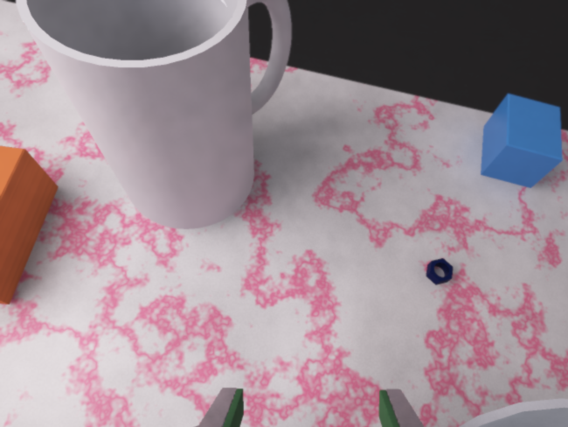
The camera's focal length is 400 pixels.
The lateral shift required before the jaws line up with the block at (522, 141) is 126 millimetres to the right.
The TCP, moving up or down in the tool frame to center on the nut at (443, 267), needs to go 25 millimetres up.
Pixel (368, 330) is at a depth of 215 millimetres.
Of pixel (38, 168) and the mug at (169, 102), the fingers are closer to the mug at (169, 102).
